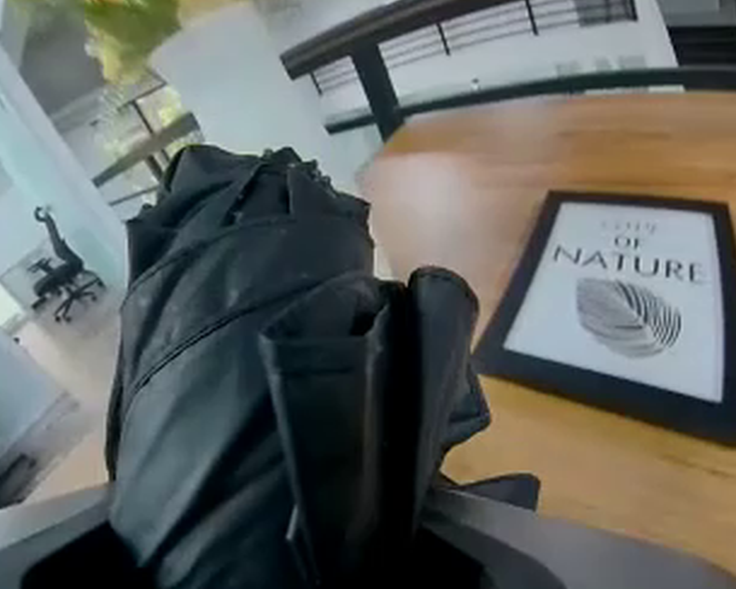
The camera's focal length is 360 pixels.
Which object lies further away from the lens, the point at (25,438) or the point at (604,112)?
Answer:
The point at (25,438)
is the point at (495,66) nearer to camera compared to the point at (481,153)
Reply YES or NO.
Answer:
NO
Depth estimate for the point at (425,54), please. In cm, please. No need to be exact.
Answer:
510 cm
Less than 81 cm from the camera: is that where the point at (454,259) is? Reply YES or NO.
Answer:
YES
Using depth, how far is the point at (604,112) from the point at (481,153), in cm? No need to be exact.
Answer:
19 cm
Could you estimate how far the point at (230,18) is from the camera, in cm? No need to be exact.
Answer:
17 cm
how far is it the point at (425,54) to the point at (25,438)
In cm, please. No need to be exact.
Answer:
654 cm
